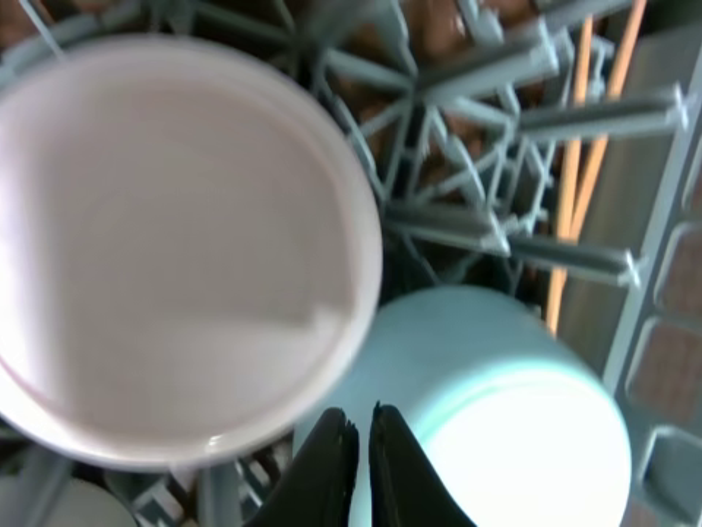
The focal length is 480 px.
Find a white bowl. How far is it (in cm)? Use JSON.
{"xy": [151, 226], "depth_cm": 10.3}
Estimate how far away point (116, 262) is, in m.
0.10
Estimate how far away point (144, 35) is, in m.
0.17
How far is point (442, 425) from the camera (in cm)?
13.4
